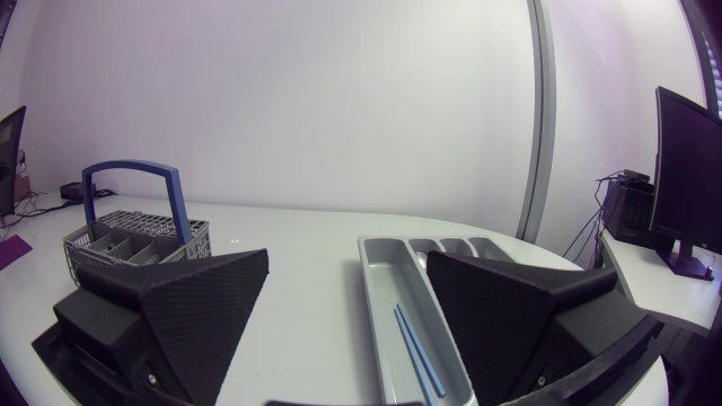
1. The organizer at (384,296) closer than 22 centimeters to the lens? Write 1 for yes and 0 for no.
0
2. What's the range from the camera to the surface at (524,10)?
About 65.7 centimeters
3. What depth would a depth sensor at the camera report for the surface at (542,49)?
About 48.9 centimeters
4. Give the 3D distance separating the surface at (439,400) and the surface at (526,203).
About 63.3 centimeters
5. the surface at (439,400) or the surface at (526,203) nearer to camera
The surface at (439,400)
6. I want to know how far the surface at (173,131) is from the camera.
About 74.0 centimeters
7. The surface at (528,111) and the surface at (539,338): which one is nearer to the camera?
The surface at (539,338)
